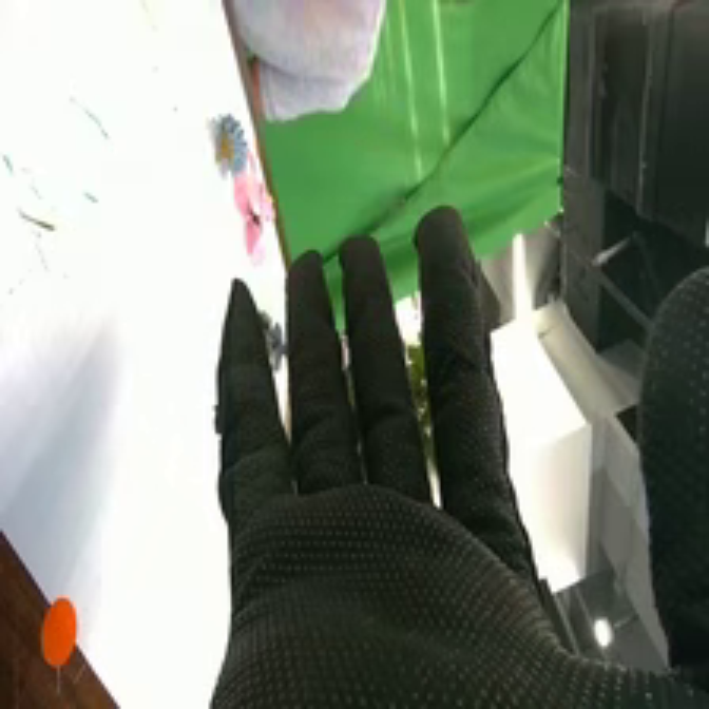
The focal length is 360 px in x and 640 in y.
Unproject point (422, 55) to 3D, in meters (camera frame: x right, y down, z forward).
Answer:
(0.228, -0.586, 1.254)

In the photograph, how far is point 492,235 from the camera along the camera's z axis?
61.76 inches

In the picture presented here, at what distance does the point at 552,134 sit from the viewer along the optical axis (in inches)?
56.11

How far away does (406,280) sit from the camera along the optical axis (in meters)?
1.55

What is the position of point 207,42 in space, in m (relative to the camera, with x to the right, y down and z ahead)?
(-0.141, -0.162, 0.332)

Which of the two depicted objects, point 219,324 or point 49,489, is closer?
point 49,489

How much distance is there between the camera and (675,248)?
197.7 centimetres

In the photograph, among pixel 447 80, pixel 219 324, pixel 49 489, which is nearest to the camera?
pixel 49 489

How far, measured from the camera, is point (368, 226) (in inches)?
56.51

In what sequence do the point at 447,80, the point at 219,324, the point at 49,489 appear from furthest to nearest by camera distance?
the point at 447,80 > the point at 219,324 > the point at 49,489

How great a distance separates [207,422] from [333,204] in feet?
3.87

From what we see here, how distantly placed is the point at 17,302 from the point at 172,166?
12.9cm

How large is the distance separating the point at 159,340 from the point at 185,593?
0.08 meters

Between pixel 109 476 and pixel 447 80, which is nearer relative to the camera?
pixel 109 476

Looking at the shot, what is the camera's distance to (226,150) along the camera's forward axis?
12.56 inches

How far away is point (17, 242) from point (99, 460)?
0.06 m

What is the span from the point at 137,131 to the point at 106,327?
81mm

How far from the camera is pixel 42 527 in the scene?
127mm

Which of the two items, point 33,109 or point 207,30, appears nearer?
point 33,109

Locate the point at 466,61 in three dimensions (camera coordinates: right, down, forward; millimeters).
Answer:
(393, -588, 1283)

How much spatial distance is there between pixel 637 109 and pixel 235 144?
2.40 m

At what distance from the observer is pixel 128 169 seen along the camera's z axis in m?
0.20

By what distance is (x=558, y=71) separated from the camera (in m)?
1.34
